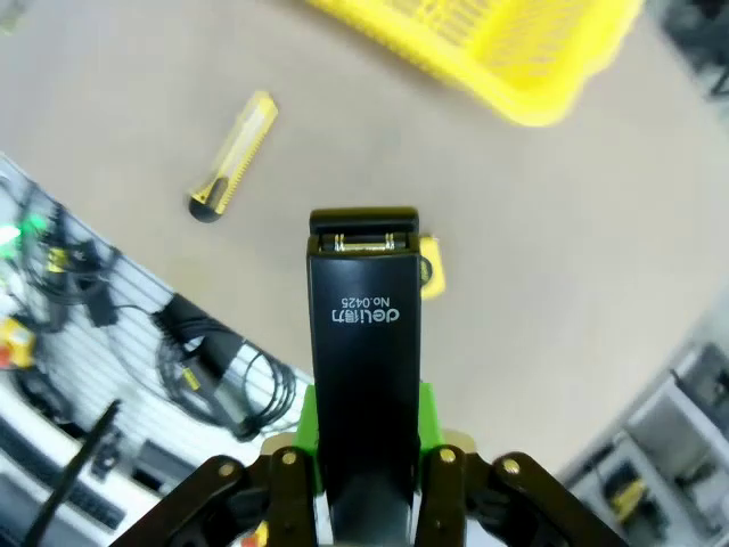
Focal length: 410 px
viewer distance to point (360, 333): 0.094 metres
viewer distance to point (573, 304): 0.454 metres
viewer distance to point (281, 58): 0.360 metres
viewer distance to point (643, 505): 1.563 metres
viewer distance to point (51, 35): 0.330 metres
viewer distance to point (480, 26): 0.344 metres
